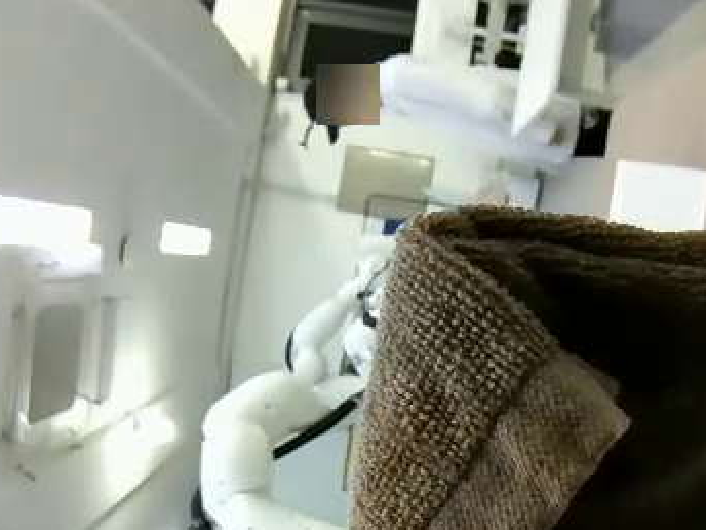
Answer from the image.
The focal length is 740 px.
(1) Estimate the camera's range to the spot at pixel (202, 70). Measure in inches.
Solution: 181.4in
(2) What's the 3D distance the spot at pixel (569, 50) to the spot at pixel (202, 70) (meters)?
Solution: 3.166m
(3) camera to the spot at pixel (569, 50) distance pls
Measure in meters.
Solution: 1.909m
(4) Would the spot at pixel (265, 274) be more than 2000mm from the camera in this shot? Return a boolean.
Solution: True
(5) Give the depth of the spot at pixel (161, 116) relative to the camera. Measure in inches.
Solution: 158.4in
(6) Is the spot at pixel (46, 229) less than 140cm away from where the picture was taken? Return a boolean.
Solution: False
